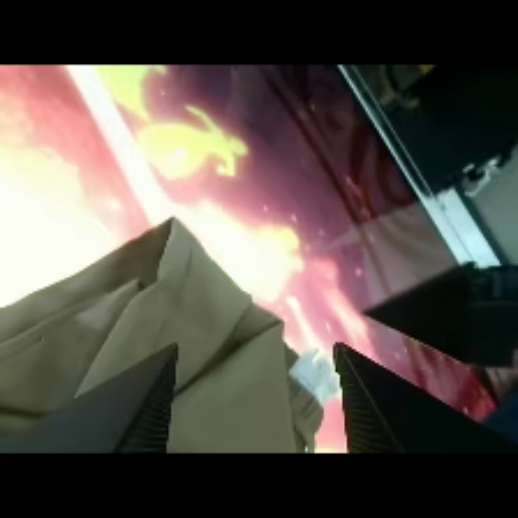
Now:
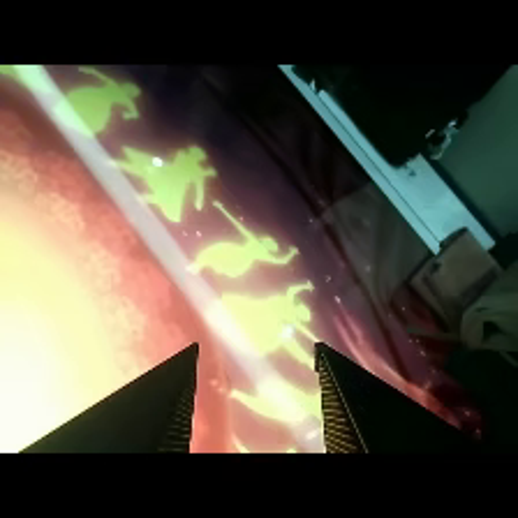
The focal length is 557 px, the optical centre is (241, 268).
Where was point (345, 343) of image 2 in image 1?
hidden
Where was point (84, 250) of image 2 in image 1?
[74, 225]
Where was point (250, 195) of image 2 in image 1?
[287, 193]
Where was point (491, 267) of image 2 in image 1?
out of view
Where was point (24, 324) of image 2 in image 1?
out of view
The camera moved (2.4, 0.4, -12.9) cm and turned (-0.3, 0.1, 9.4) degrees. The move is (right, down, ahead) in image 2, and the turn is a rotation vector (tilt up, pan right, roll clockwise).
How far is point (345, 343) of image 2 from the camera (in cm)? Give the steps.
Match in image 1: hidden, so can't triangulate
Depth by eye ≈ 69.9 cm
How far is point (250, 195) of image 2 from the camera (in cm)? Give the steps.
Match in image 1: (287, 193)
Lens distortion: small
With the camera's turn undone = (287, 193) rotated by (0.3, -0.1, -9.4) degrees = (273, 184)
Shift in x = 273 − 250 = 23 px
Pixels from centre = 273 − 241 = 32 px
Depth = (focal length × move right − pixels from centre × move ahead) / shift = (557 × 2.4 − 32 × (-12.9)) / 23 = (1336.8 − (-412.8)) / 23 = 1749.6 / 23 = 76.1 cm
